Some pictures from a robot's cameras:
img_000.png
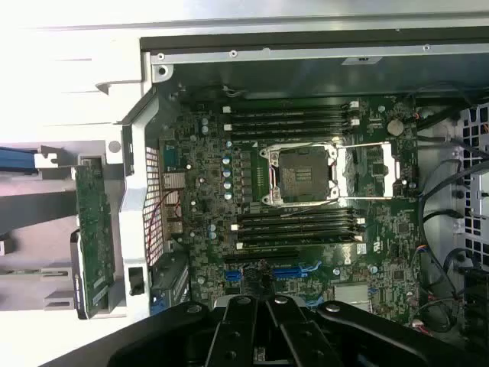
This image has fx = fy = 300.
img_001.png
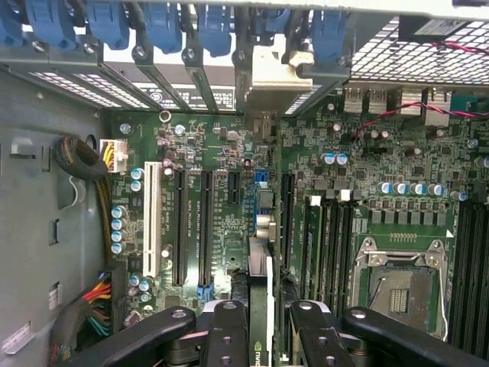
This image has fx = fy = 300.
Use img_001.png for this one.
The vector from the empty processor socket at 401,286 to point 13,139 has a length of 27.5 cm.
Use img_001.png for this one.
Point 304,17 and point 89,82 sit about 10.6 cm from each other.
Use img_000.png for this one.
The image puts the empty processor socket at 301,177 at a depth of 35.9 cm.
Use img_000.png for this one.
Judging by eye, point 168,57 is 20.6 cm from the camera.
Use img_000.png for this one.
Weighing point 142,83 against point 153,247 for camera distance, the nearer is point 142,83.
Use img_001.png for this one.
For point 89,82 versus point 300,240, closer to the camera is point 89,82.
